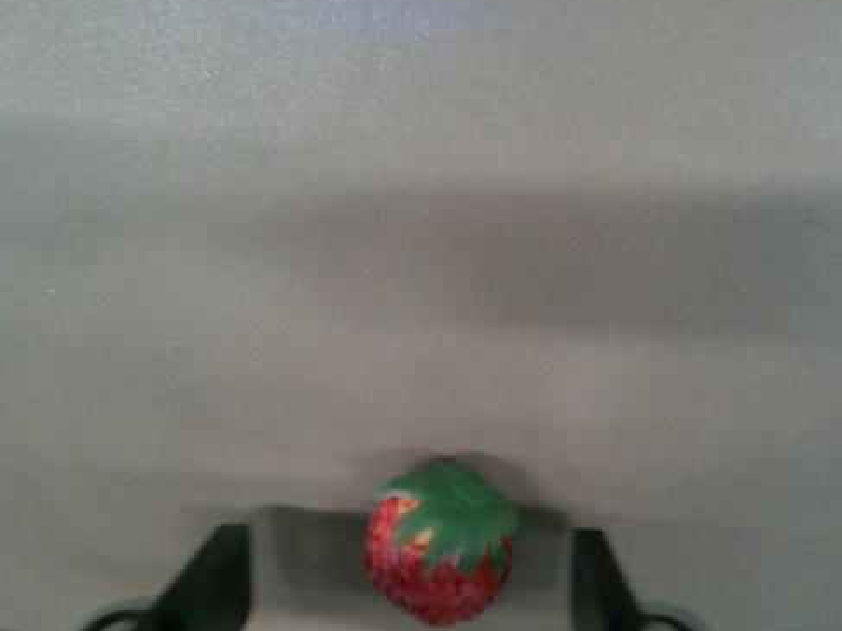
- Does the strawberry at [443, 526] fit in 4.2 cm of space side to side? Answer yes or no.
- Yes
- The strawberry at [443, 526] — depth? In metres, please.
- Roughly 0.14 m
